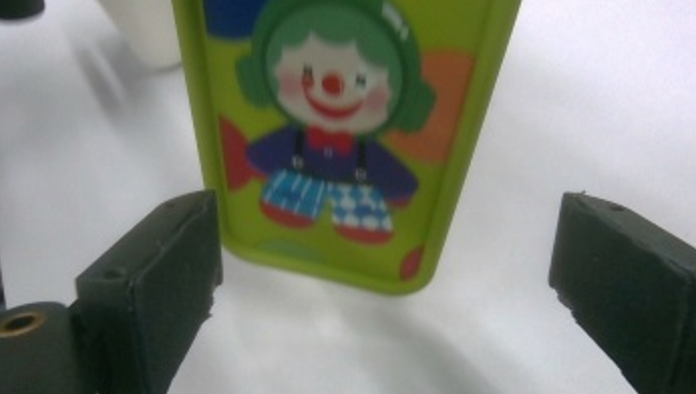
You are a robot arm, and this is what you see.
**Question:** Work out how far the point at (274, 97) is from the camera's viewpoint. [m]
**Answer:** 0.131 m

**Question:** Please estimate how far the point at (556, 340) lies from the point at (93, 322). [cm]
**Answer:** 14.9 cm

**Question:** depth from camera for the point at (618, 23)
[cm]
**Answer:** 24.8 cm

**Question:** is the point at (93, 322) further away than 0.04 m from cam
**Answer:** yes

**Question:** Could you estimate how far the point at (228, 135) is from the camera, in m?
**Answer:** 0.143 m

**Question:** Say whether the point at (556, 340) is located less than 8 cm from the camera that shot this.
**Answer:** no

